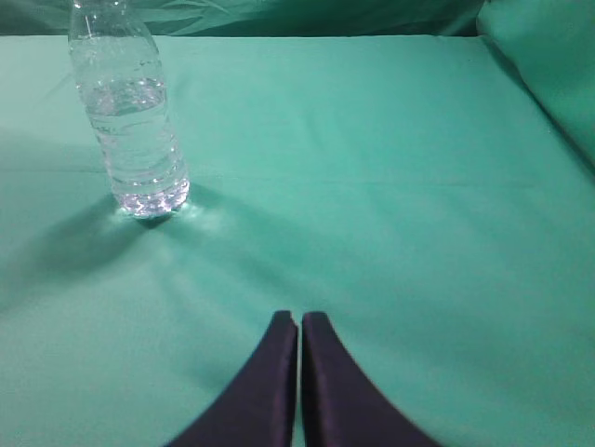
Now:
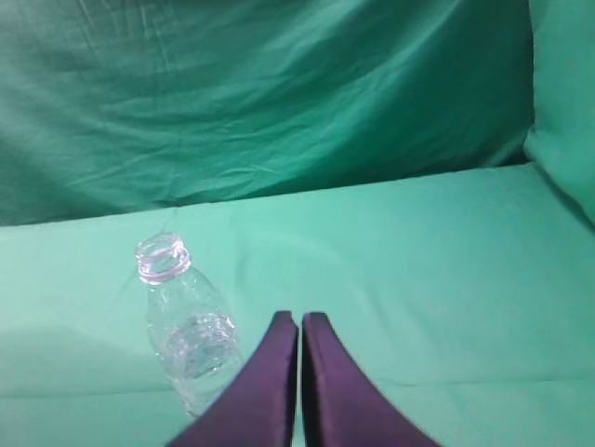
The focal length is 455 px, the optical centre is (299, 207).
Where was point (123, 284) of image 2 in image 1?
[51, 89]
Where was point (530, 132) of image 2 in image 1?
[485, 3]
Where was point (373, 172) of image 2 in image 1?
[328, 28]
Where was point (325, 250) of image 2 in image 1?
[269, 82]
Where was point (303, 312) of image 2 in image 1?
[239, 126]
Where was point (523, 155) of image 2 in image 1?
[475, 28]
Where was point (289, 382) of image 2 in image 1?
on the gripper
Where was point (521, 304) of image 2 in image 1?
[444, 133]
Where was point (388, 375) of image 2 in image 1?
[312, 174]
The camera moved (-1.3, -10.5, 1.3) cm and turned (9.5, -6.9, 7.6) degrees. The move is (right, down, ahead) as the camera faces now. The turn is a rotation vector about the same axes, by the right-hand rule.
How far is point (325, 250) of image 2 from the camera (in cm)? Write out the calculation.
In image 1: (269, 82)
Lens distortion: small
With the camera's turn undone = (269, 82) rotated by (-9.5, 6.9, -7.6) degrees = (313, 162)
Shift in y = 162 − 250 = -88 px
Pixels from centre = 162 − 207 = -45 px
Depth = (focal length × move down − pixels from centre × move ahead) / shift = (455 × (-10.5) − (-45) × 1.3) / (-88) = (-4777.5 − (-58.5)) / (-88) = -4719 / (-88) = 53.6 cm
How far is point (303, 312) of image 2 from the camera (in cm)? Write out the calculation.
In image 1: (239, 126)
Lens distortion: small
With the camera's turn undone = (239, 126) rotated by (-9.5, 6.9, -7.6) degrees = (290, 207)
Shift in y = 207 − 312 = -105 px
Pixels from centre = 207 − 207 = 0 px
Depth = (focal length × move down − pixels from centre × move ahead) / shift = (455 × (-10.5) − 0 × 1.3) / (-105) = (-4777.5 − 0) / (-105) = -4777.5 / (-105) = 45.5 cm
